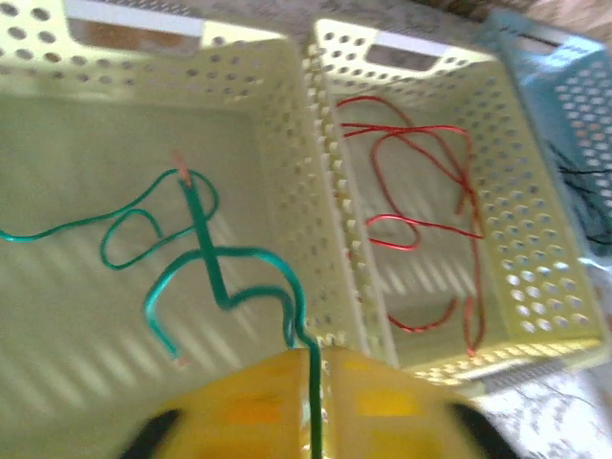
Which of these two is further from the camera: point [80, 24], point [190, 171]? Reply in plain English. Out of point [80, 24] and point [190, 171], the one further from the camera is point [190, 171].
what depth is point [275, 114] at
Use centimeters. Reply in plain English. In camera coordinates, point [275, 114] has a depth of 29.3 cm.
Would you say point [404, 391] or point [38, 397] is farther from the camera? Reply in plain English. Of point [404, 391] and point [38, 397], the one farther from the camera is point [38, 397].
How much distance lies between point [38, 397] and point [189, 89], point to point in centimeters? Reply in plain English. The direct distance between point [38, 397] and point [189, 89] works out to 22.7 cm.
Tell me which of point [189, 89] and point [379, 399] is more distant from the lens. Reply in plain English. Of the two, point [189, 89] and point [379, 399], the farther is point [189, 89].
